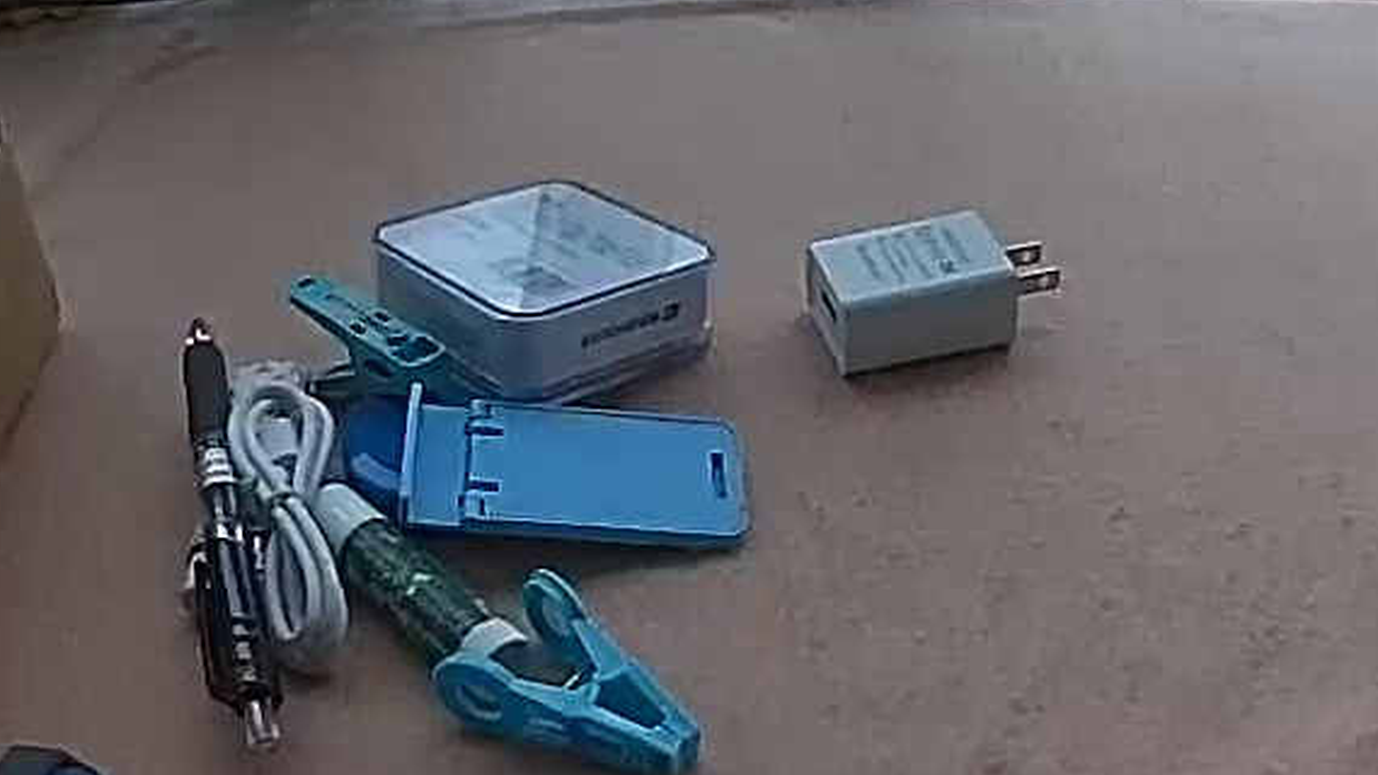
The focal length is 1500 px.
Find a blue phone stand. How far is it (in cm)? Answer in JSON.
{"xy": [577, 473], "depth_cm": 33.3}
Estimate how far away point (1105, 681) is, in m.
0.291
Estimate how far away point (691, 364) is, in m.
0.384
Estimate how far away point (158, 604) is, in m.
0.321
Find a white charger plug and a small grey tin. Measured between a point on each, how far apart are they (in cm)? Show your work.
White charger plug: at (919, 291), depth ≈ 36.8 cm
Small grey tin: at (541, 286), depth ≈ 35.3 cm
Gap across the image ≈ 9.1 cm
Depth gap = 36.8 - 35.3 = 1.5 cm
Total distance = √(gap across the image² + depth gap²) = √(9.1² + 1.5²) = 9.2 cm
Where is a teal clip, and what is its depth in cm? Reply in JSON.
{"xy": [565, 710], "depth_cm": 27.5}
